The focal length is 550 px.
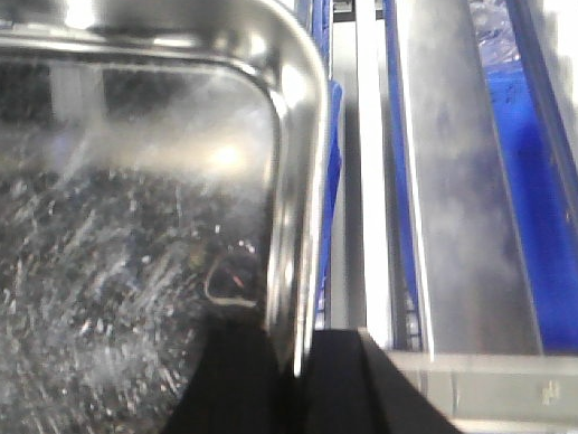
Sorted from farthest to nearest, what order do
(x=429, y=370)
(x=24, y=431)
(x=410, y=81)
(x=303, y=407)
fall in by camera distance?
1. (x=410, y=81)
2. (x=429, y=370)
3. (x=24, y=431)
4. (x=303, y=407)

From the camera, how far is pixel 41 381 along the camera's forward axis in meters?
0.140

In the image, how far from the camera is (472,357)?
7.92 inches

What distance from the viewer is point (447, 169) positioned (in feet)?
0.770

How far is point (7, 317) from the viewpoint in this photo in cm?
14.4

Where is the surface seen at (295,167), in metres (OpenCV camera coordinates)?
(0.002, -0.013, 0.146)

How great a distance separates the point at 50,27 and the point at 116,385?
98 mm

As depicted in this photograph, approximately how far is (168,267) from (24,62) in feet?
0.238

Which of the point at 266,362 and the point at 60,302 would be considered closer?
the point at 266,362

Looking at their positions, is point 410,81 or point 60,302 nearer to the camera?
point 60,302

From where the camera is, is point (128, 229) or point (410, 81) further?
point (410, 81)

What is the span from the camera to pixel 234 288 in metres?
0.143

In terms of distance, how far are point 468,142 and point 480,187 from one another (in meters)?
0.023

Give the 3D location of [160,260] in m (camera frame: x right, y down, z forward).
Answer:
(-0.034, 0.011, 0.147)

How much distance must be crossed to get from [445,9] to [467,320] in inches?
6.34

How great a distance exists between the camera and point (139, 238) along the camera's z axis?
0.486 ft

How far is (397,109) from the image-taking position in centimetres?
25.5

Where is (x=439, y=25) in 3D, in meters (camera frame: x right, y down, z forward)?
(0.074, -0.095, 0.276)

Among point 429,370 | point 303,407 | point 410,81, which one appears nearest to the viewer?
point 303,407

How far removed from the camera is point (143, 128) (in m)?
0.154

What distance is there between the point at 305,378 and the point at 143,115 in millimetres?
93

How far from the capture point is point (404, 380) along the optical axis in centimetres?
9.1
